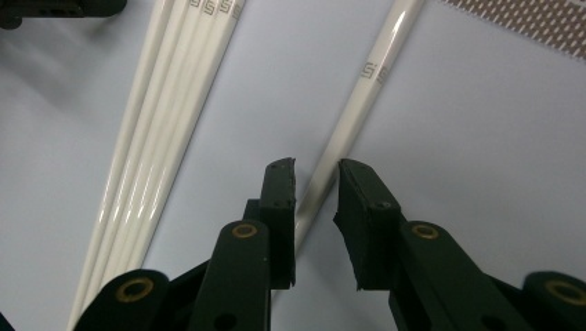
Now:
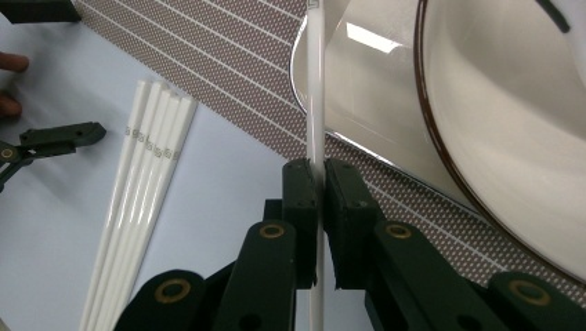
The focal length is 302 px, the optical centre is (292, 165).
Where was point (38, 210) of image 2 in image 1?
[27, 127]
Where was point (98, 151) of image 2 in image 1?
[114, 32]
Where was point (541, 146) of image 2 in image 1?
out of view
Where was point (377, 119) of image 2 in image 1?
out of view
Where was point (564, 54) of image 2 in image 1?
out of view
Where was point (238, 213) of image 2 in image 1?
[337, 87]
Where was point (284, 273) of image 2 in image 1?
on the gripper
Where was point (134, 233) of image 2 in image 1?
[166, 139]
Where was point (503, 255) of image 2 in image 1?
out of view
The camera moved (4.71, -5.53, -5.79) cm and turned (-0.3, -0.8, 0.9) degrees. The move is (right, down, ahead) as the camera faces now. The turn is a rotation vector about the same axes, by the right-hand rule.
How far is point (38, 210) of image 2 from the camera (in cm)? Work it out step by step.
Same point in image 1: (27, 127)
Lens distortion: small
Corrected for the turn = (27, 127) rotated by (0.3, 0.8, -0.9) degrees = (34, 130)
Shift in y = 130 - 210 = -80 px
Pixels from centre = 130 - 165 = -35 px
Depth = (focal length × move down - pixels from centre × move ahead) / shift = (302 × (-5.53) - (-35) × (-5.79)) / (-80) = (-1670.06 - 202.65) / (-80) = -1872.71 / (-80) = 23.4 cm
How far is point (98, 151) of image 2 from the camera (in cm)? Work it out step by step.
Same point in image 1: (114, 32)
Lens distortion: small
Corrected for the turn = (114, 32) rotated by (0.3, 0.8, -0.9) degrees = (117, 34)
Shift in y = 34 - 151 = -117 px
Pixels from centre = 34 - 165 = -131 px
Depth = (focal length × move down - pixels from centre × move ahead) / shift = (302 × (-5.53) - (-131) × (-5.79)) / (-117) = (-1670.06 - 758.49) / (-117) = -2428.55 / (-117) = 20.8 cm
